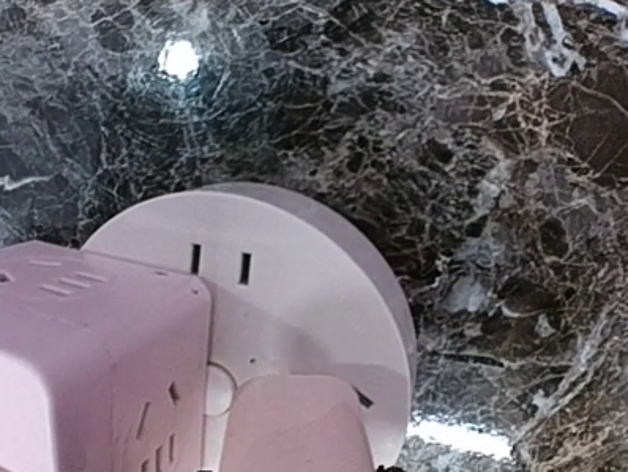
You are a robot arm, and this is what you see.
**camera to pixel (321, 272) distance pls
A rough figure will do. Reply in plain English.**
From where the picture was taken, pixel (321, 272) is about 0.12 m away.

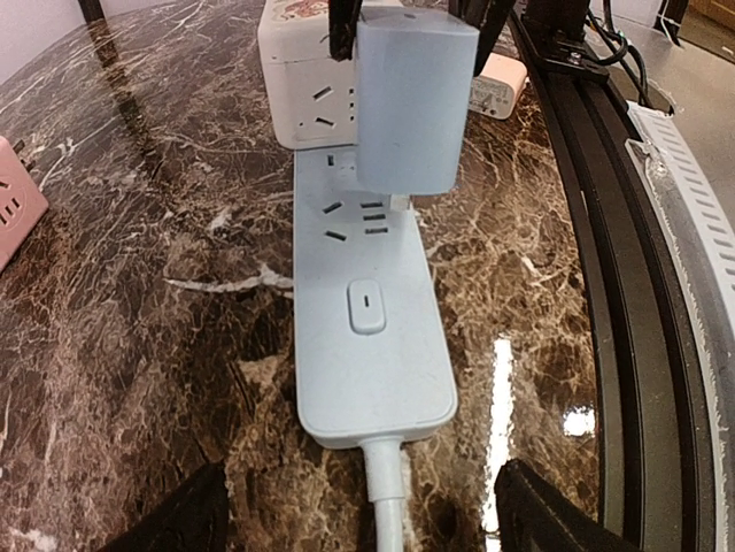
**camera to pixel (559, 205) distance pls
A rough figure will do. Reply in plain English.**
From where the picture was taken, pixel (559, 205) is about 0.18 m away.

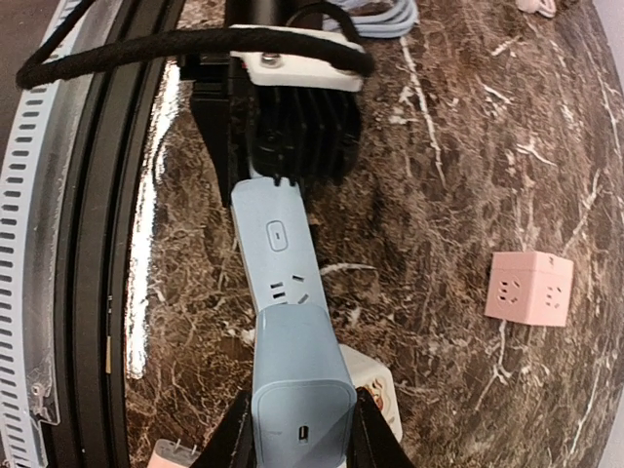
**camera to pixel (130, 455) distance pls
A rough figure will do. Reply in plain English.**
From where the picture was taken, pixel (130, 455) is about 0.20 m away.

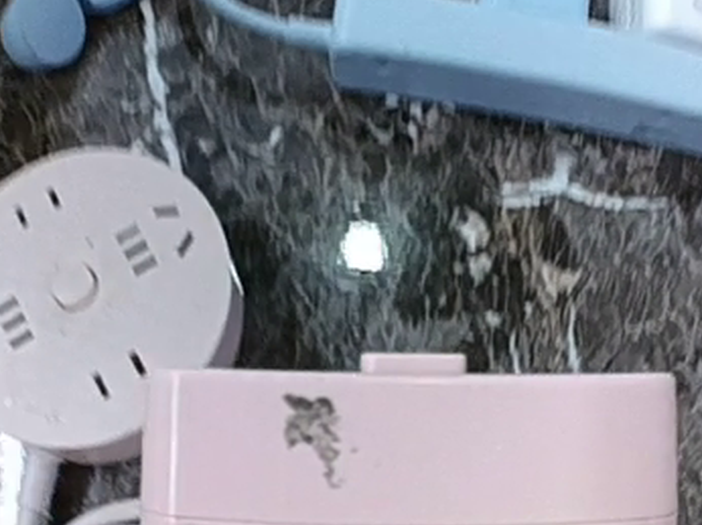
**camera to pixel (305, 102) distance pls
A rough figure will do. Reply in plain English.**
From where the picture was taken, pixel (305, 102) is about 0.27 m away.

